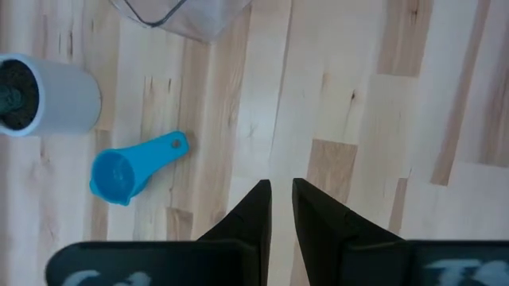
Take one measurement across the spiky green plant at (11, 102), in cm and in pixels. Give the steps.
Physical span ≈ 2.7 cm
Edges: (11, 86), (11, 111)
Span in the image = 111 − 86 = 25 px
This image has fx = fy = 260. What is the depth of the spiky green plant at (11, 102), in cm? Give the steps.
Depth = focal length × physical span ÷ span in the image = 260 × 2.7 ÷ 25 = 28.1 cm
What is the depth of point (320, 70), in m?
0.269
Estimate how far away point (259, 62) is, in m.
0.285
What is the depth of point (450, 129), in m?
0.242
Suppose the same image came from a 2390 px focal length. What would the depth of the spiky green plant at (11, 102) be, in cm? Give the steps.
Depth = focal length × physical span ÷ span in the image = 2390 × 2.7 ÷ 25 = 258.1 cm
